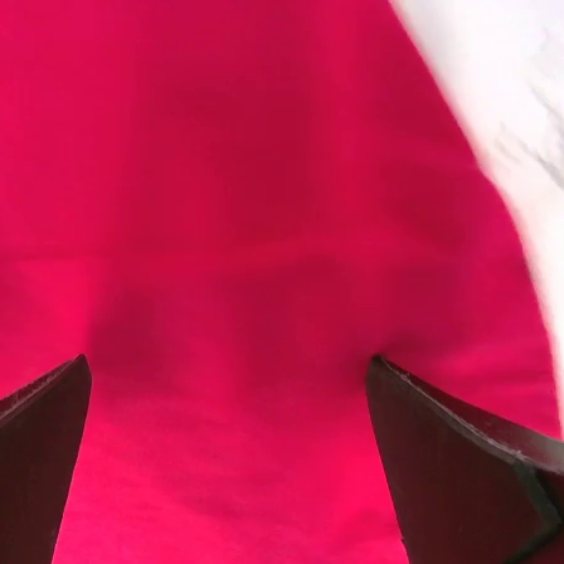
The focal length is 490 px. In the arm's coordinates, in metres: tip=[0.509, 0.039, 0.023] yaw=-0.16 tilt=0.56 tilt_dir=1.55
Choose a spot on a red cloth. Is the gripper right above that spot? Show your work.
Red cloth: pixel (228, 200)
Going straight down, the gripper lands at: (228, 365)
Offset right in the image ~ 0.001 m
Offset up in the image ~ 0.051 m
Image right, in the arm's axes = (cos(yaw), sin(yaw)) = (cos(-0.16), sin(-0.16)) = (0.987, -0.159)
Image up, in the arm's axes = (-sin(yaw), cos(yaw)) = (0.159, 0.987)
Move = offset right * image right + offset up * image up = 0.001 * (0.987, -0.159) + 0.051 * (0.159, 0.987) = (0.009, 0.050) m
Goal = tip + move = (0.509, 0.039) + (0.009, 0.050) = (0.518, 0.089) m
Length of the move = sqrt(0.009**2 + 0.050**2) = 0.051 m
Lined up (within 0.02 m)? 0.051 >= 0.02, so no
